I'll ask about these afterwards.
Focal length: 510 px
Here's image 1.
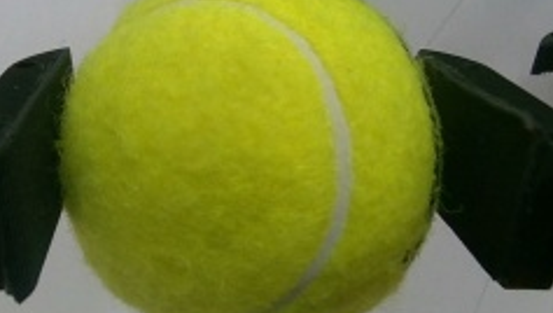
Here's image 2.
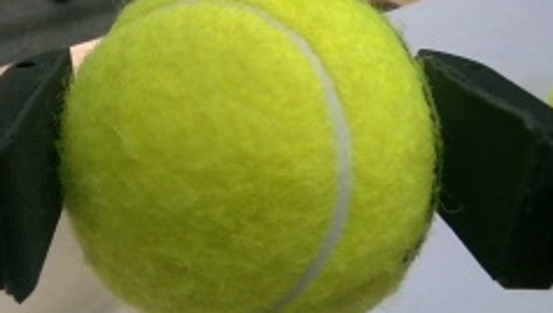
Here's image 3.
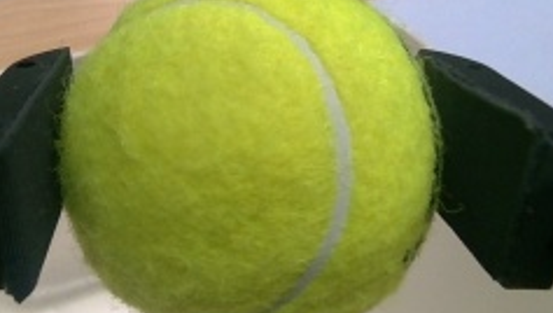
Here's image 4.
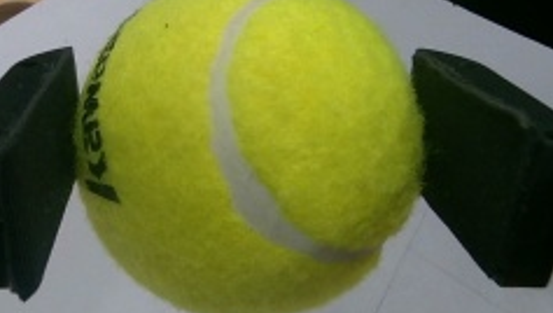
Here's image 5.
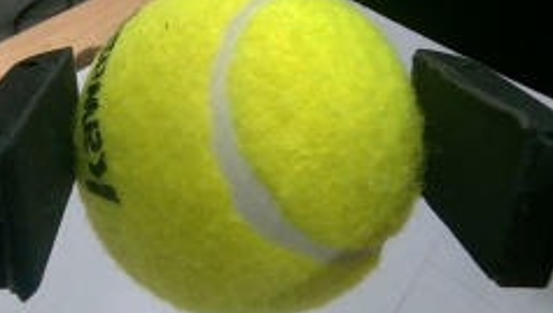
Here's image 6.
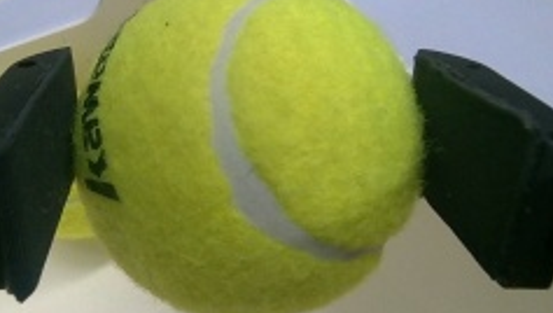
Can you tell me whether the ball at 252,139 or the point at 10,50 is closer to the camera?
the ball at 252,139

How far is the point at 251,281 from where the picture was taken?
90 millimetres

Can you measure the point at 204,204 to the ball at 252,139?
14 millimetres

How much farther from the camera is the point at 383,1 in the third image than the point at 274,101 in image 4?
304 millimetres

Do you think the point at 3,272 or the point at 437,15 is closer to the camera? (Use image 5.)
the point at 3,272

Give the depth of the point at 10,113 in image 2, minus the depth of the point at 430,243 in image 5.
-293 millimetres

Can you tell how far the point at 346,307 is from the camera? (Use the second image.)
87 millimetres

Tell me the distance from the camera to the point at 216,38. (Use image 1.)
79 millimetres

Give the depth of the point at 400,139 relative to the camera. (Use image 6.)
96 millimetres

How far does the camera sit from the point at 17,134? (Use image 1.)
76 millimetres

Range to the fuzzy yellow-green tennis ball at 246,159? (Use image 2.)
74 millimetres

